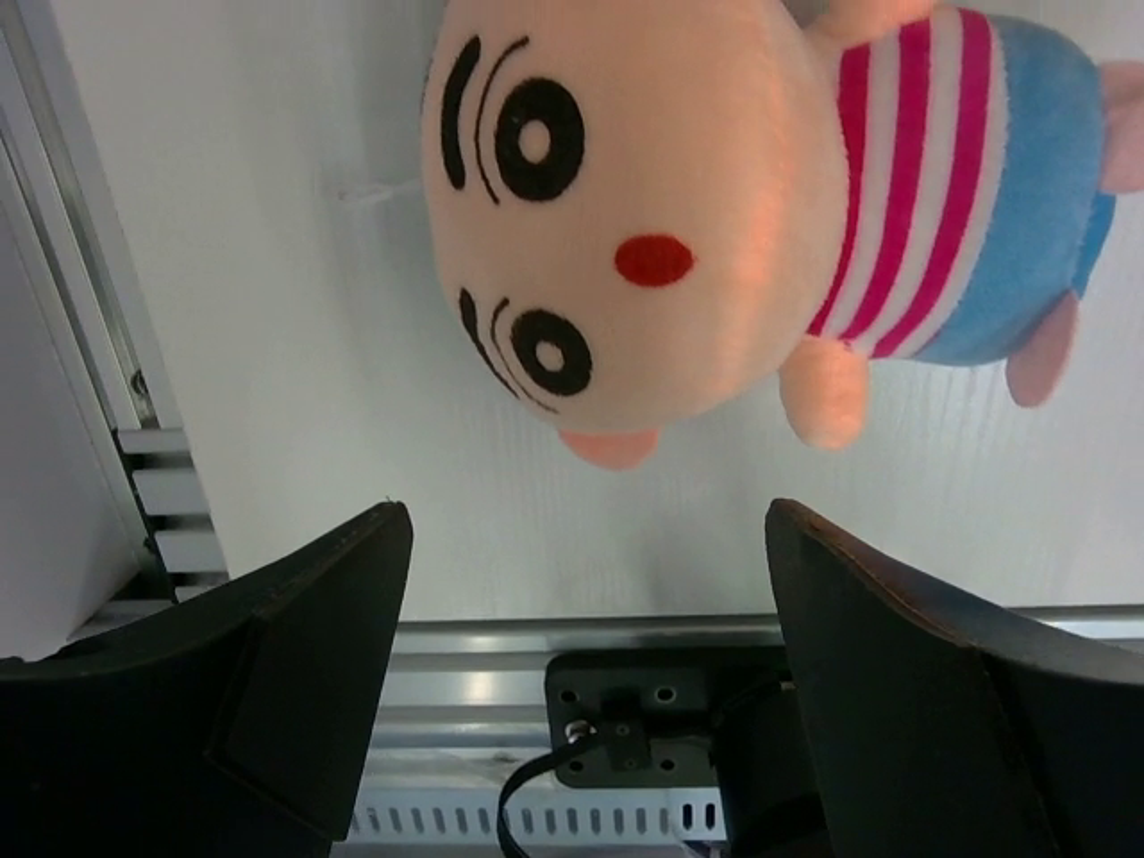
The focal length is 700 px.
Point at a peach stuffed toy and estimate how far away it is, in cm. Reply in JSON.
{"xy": [692, 197], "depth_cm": 13.2}
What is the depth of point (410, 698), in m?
0.312
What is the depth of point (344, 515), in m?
0.275
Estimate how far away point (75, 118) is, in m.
0.231
